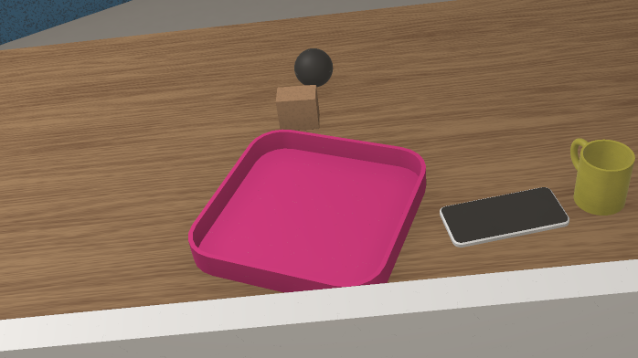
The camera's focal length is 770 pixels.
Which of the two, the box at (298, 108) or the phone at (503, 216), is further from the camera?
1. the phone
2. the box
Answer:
2
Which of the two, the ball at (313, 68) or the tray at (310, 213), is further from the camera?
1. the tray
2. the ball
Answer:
2
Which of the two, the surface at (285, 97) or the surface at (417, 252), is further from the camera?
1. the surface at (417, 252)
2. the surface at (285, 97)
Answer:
2
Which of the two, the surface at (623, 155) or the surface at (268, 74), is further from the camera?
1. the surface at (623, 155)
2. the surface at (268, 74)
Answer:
2
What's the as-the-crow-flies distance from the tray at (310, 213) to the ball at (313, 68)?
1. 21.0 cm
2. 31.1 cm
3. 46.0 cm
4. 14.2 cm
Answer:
2
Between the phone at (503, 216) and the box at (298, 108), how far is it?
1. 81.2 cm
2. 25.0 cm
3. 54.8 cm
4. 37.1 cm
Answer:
4
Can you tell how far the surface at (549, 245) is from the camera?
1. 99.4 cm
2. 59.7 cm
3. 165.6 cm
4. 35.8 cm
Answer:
1
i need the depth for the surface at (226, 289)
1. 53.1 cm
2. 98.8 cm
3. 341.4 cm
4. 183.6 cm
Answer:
2
